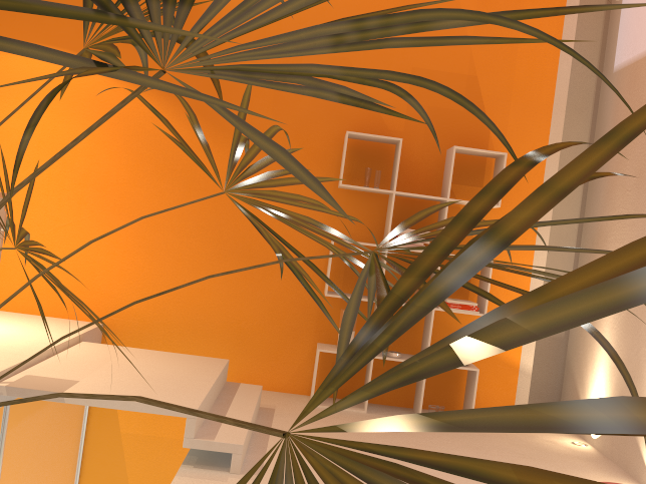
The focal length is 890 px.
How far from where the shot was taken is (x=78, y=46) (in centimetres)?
676

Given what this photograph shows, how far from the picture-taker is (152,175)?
678cm

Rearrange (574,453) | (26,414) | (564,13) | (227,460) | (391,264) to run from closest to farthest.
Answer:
1. (564,13)
2. (391,264)
3. (227,460)
4. (26,414)
5. (574,453)

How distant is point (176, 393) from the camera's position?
483cm

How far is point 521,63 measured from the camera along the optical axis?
6.80 metres

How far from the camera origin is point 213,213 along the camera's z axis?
22.3 ft

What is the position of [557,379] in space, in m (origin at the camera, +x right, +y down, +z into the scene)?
(1.95, 1.14, 7.35)

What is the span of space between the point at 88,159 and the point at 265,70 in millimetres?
5830

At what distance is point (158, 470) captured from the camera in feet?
22.4

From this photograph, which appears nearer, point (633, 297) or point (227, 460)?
point (633, 297)

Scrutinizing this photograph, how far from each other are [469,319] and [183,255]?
2.25 m

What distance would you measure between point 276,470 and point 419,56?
631 centimetres

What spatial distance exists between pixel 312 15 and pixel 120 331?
9.21 ft

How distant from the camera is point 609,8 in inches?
44.3

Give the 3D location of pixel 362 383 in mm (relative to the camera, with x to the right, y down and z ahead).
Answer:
(305, 1080, 6826)

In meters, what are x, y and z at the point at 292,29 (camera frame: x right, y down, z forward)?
(-0.23, -1.63, 6.77)

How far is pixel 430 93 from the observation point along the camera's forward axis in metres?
6.79

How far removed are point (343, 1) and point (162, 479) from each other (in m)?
3.89

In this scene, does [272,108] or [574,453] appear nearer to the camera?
[574,453]

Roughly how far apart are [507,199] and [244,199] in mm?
4801

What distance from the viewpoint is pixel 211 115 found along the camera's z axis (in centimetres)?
678

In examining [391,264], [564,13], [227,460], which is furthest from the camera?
[227,460]

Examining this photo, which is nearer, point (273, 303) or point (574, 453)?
point (574, 453)
